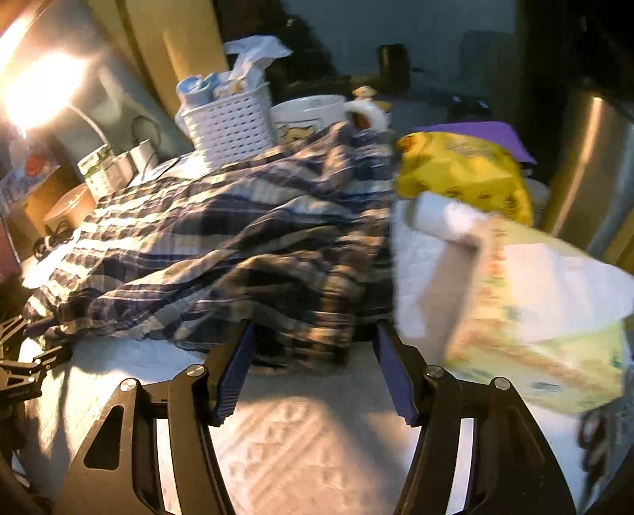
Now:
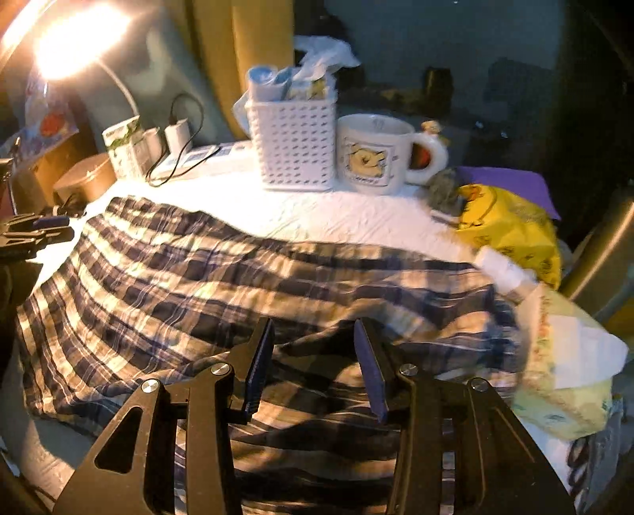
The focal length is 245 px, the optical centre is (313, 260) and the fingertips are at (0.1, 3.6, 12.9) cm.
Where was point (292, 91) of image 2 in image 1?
[216, 92]
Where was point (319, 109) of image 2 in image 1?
[243, 101]
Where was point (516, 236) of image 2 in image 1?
[459, 174]
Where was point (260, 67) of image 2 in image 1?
[189, 78]
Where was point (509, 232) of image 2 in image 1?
[448, 171]
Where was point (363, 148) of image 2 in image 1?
[293, 127]
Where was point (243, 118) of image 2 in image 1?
[185, 126]
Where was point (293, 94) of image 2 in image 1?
[218, 94]
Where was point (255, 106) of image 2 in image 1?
[189, 113]
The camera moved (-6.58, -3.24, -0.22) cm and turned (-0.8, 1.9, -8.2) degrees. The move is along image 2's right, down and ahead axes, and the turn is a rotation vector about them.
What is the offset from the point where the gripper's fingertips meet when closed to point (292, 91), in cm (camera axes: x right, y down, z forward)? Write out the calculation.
Match in image 1: (216, 92)
Lens distortion: too large to triangulate
Depth by eye ≈ 20.8 cm
Right of the camera ≈ -2.2 cm
Down from the camera ≈ -17.4 cm
From the fingertips = (right, down, depth) − fingertips = (-2.2, -17.4, 20.8) − (0.1, 3.6, 12.9) = (-2.3, -21.0, 7.9) cm
Would the fingertips close on that exact spot? no
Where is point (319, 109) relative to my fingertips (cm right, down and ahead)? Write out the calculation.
Match in image 1: (243, 101)
Lens distortion: too large to triangulate
Depth by eye ≈ 22.0 cm
Right of the camera ≈ 0.6 cm
Down from the camera ≈ -15.6 cm
From the fingertips = (right, down, depth) − fingertips = (0.6, -15.6, 22.0) − (0.1, 3.6, 12.9) = (0.5, -19.2, 9.1) cm
Would the fingertips close on that exact spot? no
